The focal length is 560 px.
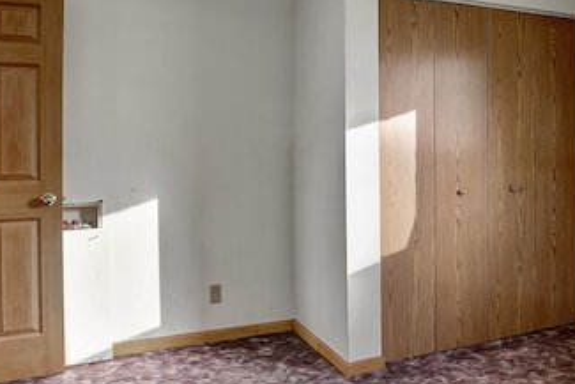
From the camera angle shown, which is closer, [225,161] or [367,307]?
[367,307]

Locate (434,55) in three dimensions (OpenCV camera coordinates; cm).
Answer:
(85, -78, 309)

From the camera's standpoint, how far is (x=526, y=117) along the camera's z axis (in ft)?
10.9

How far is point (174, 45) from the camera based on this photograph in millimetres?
3466

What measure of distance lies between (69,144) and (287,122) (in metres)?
1.26

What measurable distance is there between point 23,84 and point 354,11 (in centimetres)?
177

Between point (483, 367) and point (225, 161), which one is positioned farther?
point (225, 161)

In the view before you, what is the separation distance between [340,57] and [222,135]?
3.25 ft

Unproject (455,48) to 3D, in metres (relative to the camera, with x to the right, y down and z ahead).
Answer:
(0.99, -0.84, 3.13)

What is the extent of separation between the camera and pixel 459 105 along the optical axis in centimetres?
317

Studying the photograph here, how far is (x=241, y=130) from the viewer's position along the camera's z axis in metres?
3.61

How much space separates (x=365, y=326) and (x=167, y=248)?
51.0 inches

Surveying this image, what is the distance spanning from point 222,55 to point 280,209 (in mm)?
1047

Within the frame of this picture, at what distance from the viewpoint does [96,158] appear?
11.2 feet

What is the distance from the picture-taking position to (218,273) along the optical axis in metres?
3.64

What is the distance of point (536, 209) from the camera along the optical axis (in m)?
3.39

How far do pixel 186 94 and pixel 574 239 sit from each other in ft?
8.71

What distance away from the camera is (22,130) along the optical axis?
3.14 metres

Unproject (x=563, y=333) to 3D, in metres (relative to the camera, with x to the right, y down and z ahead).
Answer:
(1.74, 0.89, 3.40)

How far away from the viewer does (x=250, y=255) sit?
369 centimetres
